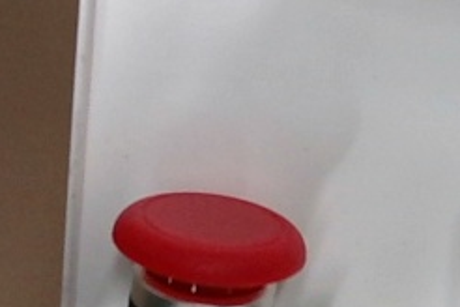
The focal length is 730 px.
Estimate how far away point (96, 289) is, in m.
0.157
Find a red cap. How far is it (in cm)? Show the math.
Location: (221, 242)
Edge pixels: (115, 229), (306, 253)
Span in pixels = √((306 - 115)² + (253 - 229)²) = 193 px
Physical span ≈ 3.7 cm
Depth = focal length × physical span / span in pixels = 730 × 3.7 / 193 = 14.0 cm
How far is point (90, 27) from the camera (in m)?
0.151
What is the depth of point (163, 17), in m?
0.155
